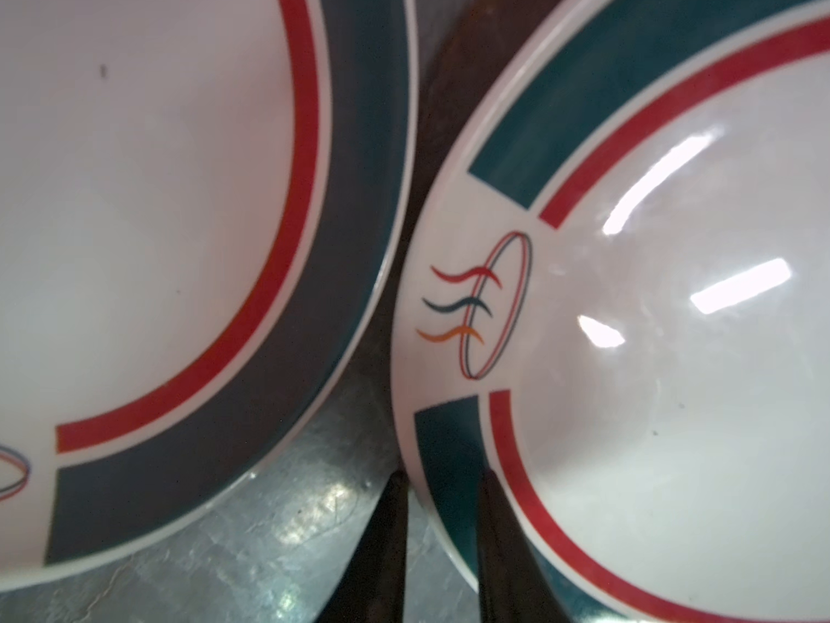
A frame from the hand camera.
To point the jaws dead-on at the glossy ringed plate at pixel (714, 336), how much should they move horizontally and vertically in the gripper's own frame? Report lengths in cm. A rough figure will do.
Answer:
7 cm right, 4 cm up
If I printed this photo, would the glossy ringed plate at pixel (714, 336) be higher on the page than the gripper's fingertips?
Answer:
yes
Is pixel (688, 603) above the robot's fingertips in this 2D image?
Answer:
no
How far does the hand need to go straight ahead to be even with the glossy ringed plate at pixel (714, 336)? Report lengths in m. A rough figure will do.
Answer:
0.01 m
